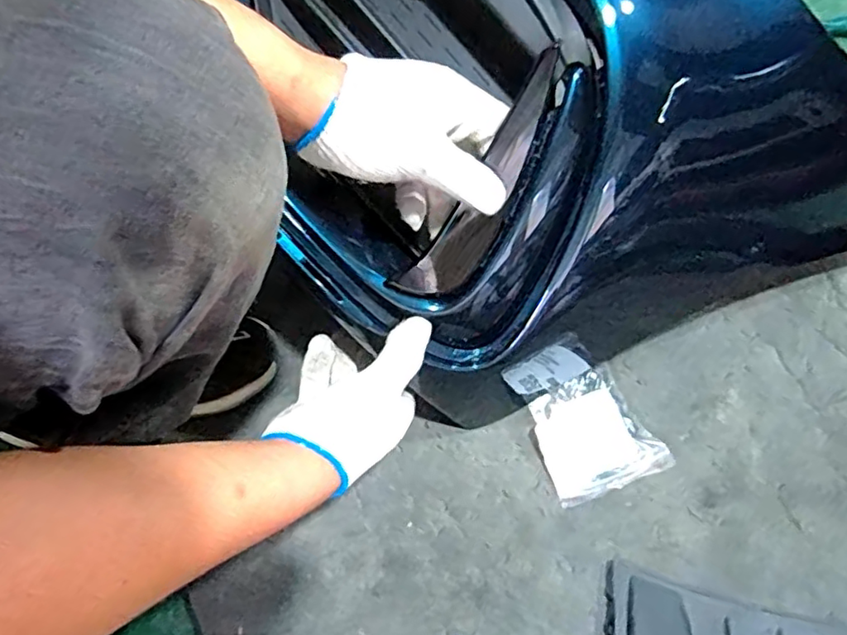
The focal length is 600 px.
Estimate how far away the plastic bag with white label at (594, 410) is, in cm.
56.6
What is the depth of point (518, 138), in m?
0.406
